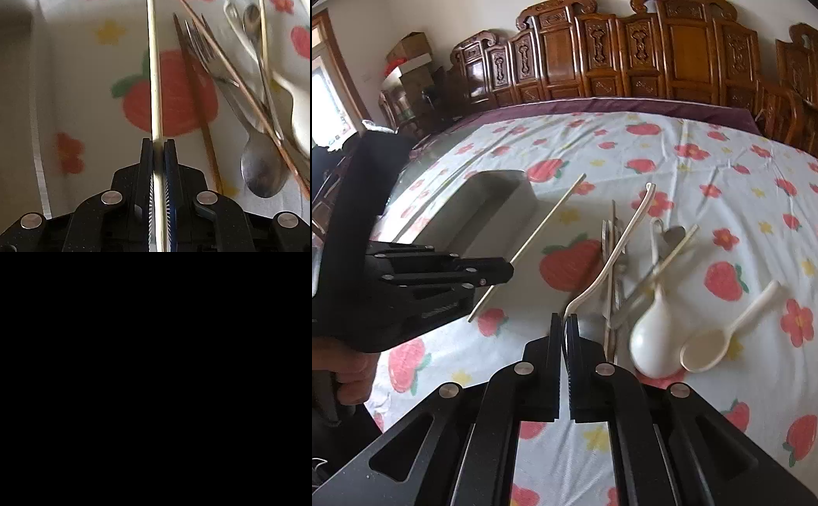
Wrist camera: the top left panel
- lens-to-point at <188, 158> distance: 191mm.
- lens-to-metal fork at pixel <207, 57> distance: 221mm.
- lens-to-big metal spoon at pixel <262, 167> distance: 182mm.
- lens-to-thin brown chopstick at pixel <243, 86> distance: 203mm.
- lens-to-point at <105, 74> distance: 209mm.
- lens-to-point at <177, 88> distance: 209mm.
- the point at <298, 52> camera depth: 234mm.
- camera-to-point at <135, 87> distance: 207mm.
